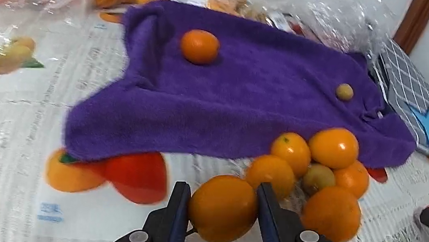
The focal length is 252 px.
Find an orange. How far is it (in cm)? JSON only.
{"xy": [223, 208], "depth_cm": 10.4}
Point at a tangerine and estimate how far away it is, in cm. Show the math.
Pixel: (200, 47)
Endpoints: (180, 43), (218, 51)
Size in the image = sqrt((218 - 180)^2 + (51 - 43)^2) = 39 px
True size ≈ 4.1 cm
Distance from the camera = focal length * true size / size in the image = 252 * 4.1 / 39 = 26.5 cm
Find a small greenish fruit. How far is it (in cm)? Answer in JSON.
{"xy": [344, 91], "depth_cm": 31.2}
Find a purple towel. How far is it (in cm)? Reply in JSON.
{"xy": [248, 95], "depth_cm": 25.4}
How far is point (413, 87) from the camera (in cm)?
42.3
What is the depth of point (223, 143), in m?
0.184
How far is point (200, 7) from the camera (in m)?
0.313
